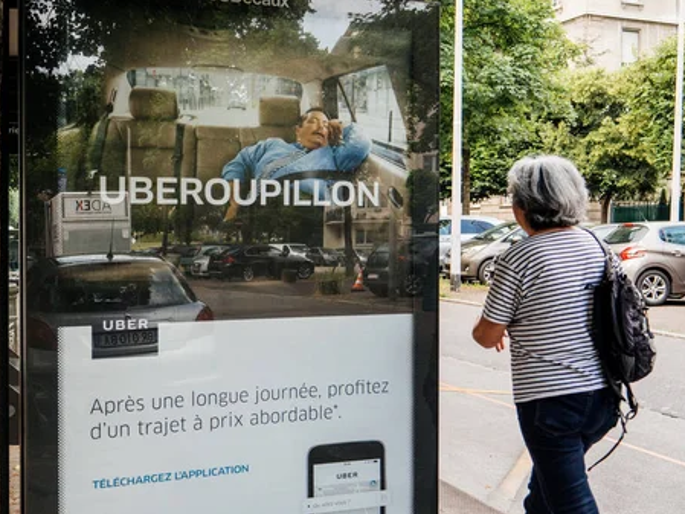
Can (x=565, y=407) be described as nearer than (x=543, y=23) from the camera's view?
Yes

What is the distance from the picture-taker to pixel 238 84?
120 inches

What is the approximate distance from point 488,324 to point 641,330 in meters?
0.55

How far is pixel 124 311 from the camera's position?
9.57 ft

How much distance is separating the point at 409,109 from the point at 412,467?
4.35ft

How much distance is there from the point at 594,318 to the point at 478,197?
40439 mm

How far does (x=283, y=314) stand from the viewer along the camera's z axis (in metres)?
3.12

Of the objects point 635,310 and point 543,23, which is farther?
point 543,23

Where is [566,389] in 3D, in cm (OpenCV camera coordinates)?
(81, 48, 327)

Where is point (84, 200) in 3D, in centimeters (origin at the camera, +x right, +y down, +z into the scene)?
(-82, -18, 286)

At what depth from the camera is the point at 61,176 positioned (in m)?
2.82

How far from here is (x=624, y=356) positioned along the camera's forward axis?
3275mm

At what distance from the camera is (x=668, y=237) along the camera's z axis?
16.8m

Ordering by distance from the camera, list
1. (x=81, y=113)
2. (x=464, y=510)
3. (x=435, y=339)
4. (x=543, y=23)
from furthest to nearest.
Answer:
(x=543, y=23), (x=464, y=510), (x=435, y=339), (x=81, y=113)

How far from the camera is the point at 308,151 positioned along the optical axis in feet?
10.3

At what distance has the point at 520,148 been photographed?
3818cm

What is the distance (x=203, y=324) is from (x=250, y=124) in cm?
69

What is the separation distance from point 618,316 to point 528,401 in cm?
45

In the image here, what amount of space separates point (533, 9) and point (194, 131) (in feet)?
84.5

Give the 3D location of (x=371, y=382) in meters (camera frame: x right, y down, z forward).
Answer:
(0.10, 0.45, 3.27)

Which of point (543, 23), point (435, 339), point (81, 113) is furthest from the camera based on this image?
point (543, 23)

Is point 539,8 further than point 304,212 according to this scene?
Yes

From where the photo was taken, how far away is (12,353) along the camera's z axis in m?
5.18
